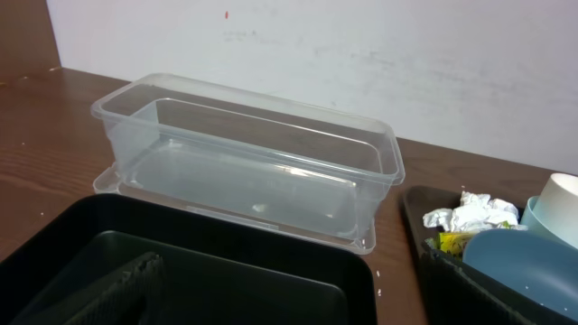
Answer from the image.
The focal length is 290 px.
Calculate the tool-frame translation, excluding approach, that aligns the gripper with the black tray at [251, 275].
Left: 37 mm / down: 145 mm.
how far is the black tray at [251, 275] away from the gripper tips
199 mm.
